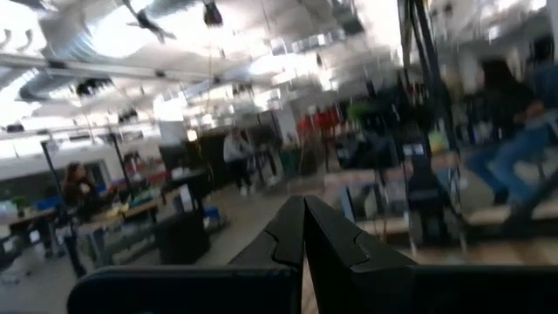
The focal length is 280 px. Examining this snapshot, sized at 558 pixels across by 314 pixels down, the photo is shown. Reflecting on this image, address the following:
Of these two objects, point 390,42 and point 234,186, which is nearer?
point 390,42

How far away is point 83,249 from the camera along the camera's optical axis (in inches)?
130.11

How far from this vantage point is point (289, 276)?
0.114 feet

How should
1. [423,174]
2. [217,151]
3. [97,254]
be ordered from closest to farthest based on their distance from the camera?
[423,174], [97,254], [217,151]

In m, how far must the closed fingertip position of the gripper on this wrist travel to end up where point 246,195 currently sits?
5.576

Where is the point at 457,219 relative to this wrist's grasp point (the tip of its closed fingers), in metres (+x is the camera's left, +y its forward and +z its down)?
(-0.413, 0.563, 0.124)

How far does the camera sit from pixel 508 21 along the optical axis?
3.510 meters

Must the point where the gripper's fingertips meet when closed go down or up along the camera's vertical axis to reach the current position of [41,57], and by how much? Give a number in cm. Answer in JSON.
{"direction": "up", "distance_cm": 112.1}

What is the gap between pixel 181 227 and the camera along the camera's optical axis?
3.532 metres

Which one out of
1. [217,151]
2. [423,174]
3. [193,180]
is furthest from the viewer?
[217,151]

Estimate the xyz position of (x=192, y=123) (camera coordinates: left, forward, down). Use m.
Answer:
(1.606, 5.097, -0.657)

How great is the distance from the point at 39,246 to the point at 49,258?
19.6 cm

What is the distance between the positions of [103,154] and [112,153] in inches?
4.65

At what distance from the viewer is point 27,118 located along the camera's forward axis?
12.841 feet

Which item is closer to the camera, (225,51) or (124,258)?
(124,258)

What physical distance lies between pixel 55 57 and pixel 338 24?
11.921ft

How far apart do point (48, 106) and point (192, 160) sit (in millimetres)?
2174

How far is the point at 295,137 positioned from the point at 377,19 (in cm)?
227.3

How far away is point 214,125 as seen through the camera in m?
5.223

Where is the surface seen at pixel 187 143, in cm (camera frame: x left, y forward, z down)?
(161.9, 490.0, -28.3)

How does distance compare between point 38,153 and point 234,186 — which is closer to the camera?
point 38,153

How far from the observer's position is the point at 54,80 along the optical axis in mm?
3542

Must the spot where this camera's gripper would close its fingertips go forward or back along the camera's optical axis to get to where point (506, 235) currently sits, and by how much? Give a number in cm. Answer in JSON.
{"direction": "forward", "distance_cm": 51.4}

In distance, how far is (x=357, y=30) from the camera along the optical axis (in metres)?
4.354

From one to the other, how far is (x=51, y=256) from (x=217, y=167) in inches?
103.03

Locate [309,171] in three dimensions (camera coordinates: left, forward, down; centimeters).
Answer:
(-49.7, 504.4, 20.7)

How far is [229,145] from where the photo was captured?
5.287 meters
